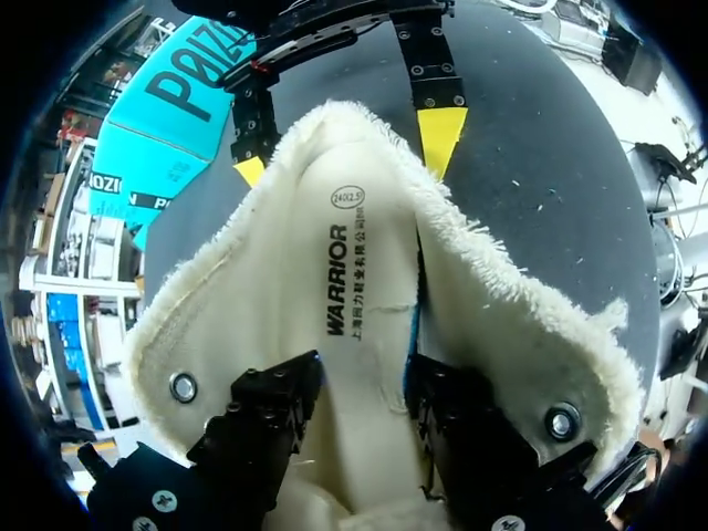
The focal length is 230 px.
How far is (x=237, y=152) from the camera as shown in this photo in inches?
3.97

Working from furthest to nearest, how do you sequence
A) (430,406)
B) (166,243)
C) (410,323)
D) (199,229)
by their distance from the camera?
(166,243)
(199,229)
(410,323)
(430,406)

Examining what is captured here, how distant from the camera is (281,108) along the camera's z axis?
16.3 centimetres

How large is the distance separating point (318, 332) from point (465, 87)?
0.569 feet

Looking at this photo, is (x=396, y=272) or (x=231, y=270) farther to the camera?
(x=396, y=272)

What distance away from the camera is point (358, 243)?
10.5cm

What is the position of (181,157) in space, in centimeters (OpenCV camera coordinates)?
(-20.2, -12.9, 18.3)

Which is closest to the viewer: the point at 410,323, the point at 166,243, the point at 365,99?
the point at 410,323

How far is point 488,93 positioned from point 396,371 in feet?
0.562

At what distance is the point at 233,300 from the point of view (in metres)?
0.079

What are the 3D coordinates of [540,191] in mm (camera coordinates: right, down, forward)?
(94, -42, 91)

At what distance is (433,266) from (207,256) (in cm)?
8.4

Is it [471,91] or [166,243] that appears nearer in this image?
[471,91]

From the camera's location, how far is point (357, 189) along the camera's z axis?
4.23 inches

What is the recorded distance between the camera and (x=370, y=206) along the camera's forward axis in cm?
10.5

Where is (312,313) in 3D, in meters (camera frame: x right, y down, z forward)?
(-0.023, 0.020, 0.109)

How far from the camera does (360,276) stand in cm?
10.4

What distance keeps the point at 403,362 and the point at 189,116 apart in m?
0.310

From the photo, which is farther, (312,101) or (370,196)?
(312,101)

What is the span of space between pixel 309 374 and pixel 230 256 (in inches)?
2.24

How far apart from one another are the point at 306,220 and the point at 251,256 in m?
0.035

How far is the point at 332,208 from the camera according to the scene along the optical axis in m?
0.109

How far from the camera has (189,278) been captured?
0.200ft
